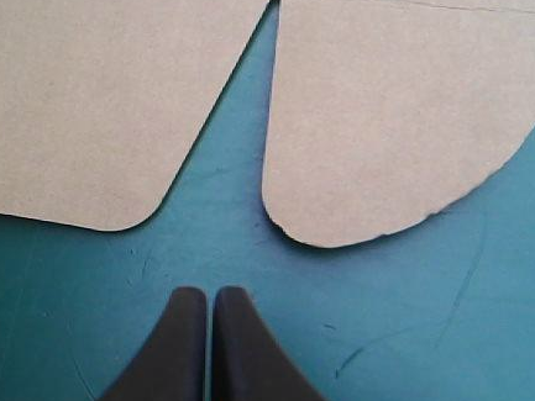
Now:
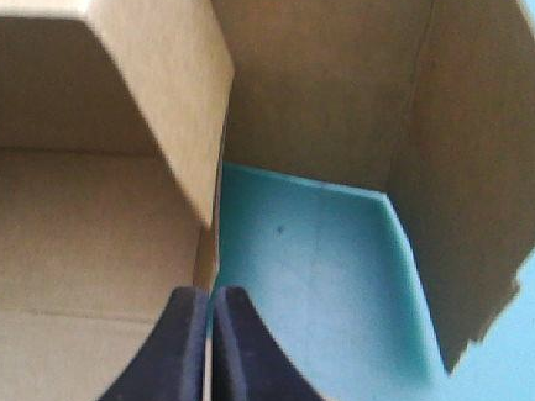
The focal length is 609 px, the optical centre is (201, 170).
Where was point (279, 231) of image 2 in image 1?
out of view
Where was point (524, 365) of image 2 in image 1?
out of view
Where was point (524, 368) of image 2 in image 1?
out of view
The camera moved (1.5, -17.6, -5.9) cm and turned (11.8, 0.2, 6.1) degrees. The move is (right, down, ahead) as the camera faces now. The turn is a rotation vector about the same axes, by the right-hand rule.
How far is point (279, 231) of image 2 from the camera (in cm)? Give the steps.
Same point in image 1: out of view, so can't triangulate
Depth by eye ≈ 34.4 cm
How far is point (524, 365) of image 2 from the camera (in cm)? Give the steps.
Same point in image 1: out of view, so can't triangulate
Depth by eye ≈ 30.0 cm
